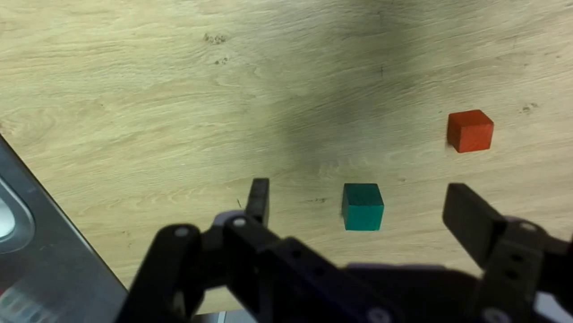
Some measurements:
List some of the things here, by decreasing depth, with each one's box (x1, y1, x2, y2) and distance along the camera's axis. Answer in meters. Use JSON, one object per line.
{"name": "gray metal device", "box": [0, 136, 126, 323], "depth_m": 0.616}
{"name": "green cube", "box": [342, 183, 384, 231], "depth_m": 0.460}
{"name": "red cube", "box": [447, 109, 494, 153], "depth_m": 0.397}

